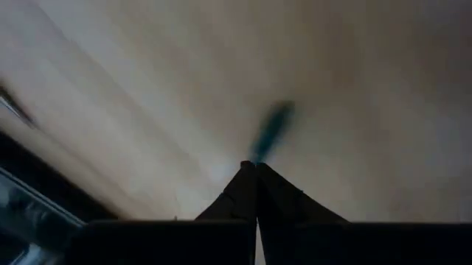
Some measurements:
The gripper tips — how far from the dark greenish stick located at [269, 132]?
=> 0.021 m from the fingertips.
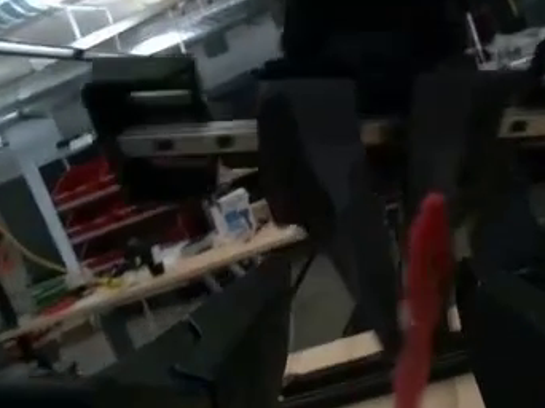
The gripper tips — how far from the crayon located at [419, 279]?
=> 0.007 m from the fingertips.
